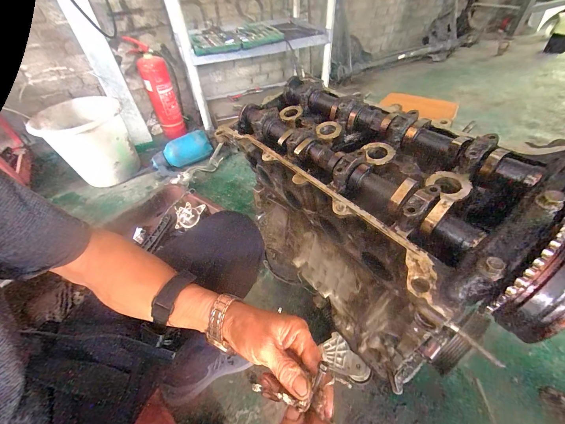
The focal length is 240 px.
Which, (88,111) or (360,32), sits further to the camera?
(360,32)

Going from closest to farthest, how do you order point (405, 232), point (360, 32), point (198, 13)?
point (405, 232)
point (198, 13)
point (360, 32)

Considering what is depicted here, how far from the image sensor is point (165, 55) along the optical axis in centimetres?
115.2

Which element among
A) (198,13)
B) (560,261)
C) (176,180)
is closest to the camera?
(560,261)

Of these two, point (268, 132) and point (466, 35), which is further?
point (466, 35)

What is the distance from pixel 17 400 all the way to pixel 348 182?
0.397 metres

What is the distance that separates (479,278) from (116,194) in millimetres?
1287

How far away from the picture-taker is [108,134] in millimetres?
950

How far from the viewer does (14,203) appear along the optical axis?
22.8 centimetres

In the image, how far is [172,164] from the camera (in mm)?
1156

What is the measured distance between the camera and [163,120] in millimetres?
1334

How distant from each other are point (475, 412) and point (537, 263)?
586 millimetres

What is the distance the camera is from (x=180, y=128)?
1394 millimetres

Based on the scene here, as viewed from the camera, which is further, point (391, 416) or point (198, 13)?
point (198, 13)

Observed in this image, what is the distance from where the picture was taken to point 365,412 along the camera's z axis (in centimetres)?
53.3

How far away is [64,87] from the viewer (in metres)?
1.136

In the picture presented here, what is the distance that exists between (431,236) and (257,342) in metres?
0.194

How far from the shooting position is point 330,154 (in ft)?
1.006

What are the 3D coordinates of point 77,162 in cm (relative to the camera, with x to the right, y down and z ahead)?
(-86.9, -21.2, 103.5)

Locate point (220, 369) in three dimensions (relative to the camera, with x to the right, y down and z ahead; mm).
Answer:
(-143, 361, 561)

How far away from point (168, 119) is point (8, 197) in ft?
4.267

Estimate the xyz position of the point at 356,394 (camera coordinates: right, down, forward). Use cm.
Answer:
(16.6, 41.2, 55.2)

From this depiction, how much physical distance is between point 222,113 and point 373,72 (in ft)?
4.272
